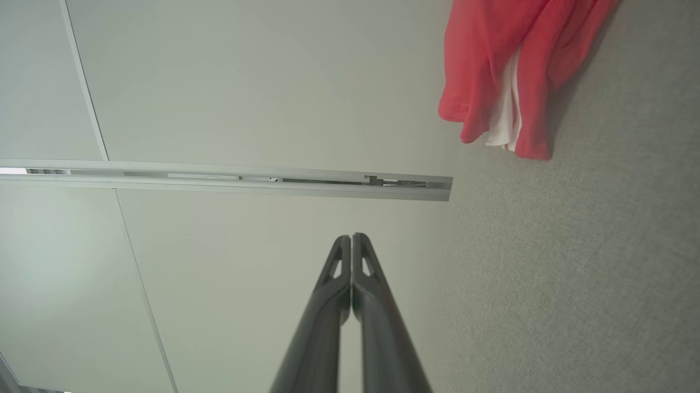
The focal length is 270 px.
### how far is the spot at pixel (535, 301) from the spot at pixel (531, 58) in real life
Roughly is fine.
177 mm

### Determine the additional camera distance of the spot at pixel (474, 126) over the spot at pixel (531, 58). Roughly is fine.
49 mm

### Distance of the spot at pixel (535, 301) from the lens? Roughly is fine.
197 mm

